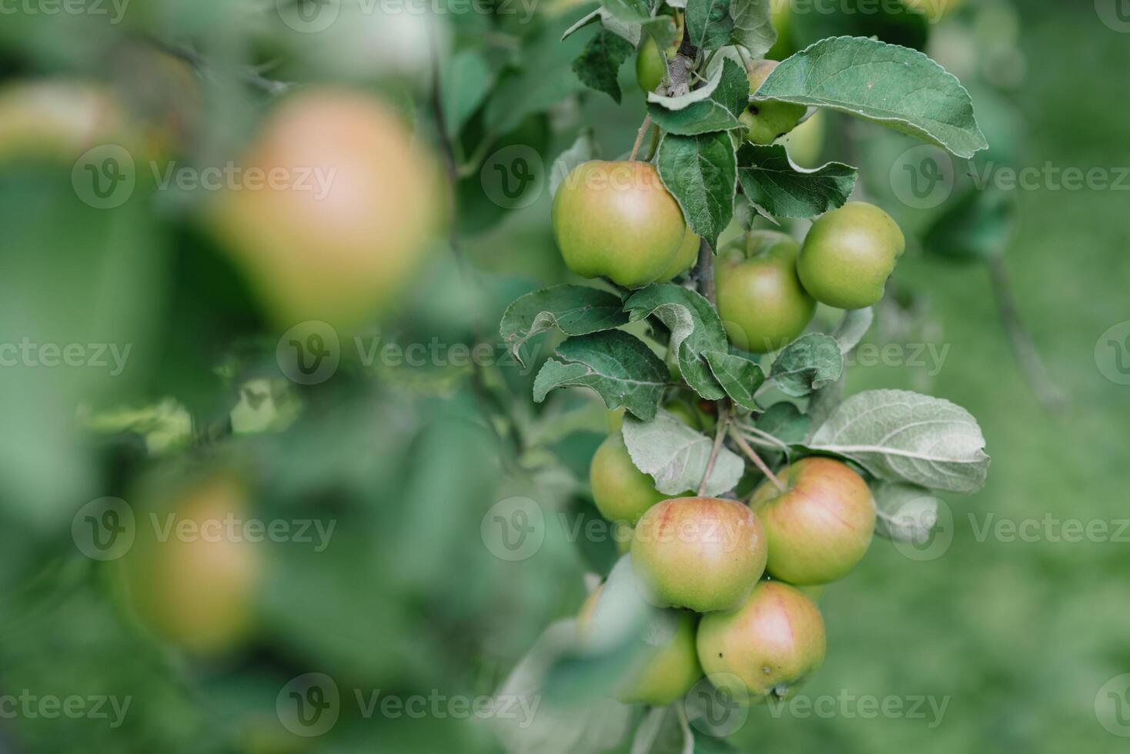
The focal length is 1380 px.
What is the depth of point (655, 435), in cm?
59.1
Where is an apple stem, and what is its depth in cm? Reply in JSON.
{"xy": [714, 451], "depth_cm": 59.8}
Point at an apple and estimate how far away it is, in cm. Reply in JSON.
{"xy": [331, 210], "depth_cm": 36.7}
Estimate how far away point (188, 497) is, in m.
0.38
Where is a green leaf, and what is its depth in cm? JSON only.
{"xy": [881, 89], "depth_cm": 55.9}
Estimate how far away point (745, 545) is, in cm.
56.5
